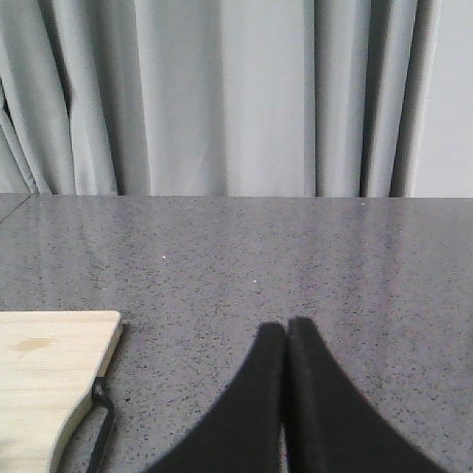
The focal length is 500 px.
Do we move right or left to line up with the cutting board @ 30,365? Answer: Left.
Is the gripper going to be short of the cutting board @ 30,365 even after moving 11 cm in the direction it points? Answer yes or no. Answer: Yes.
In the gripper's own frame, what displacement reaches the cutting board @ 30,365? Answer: Left 19.5 cm, then down 16.8 cm, then forward 22.6 cm.
